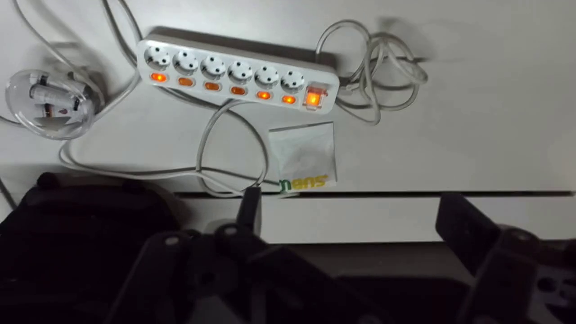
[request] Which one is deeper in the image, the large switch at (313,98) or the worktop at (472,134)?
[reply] The worktop.
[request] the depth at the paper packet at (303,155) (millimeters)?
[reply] It's 664 millimeters away.
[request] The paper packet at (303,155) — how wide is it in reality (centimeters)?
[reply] Around 13.2 centimeters, I'd say.
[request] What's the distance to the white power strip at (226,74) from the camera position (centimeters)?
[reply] About 51.8 centimeters from the camera.
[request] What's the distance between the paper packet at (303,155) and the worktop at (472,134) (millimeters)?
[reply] Looks like 344 millimeters.
